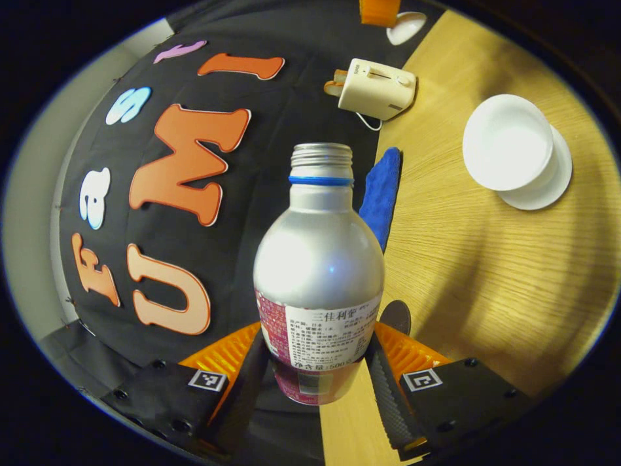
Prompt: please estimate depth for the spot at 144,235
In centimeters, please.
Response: Around 45.8cm.

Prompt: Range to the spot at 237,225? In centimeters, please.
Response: 50.6cm or so.

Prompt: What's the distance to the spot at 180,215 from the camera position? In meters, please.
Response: About 0.476m from the camera.

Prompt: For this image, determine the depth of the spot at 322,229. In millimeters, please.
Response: Somewhere near 82mm.

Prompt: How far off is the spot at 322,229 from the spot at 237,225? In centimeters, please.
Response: Roughly 46.4cm.

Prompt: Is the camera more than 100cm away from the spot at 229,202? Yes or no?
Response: no

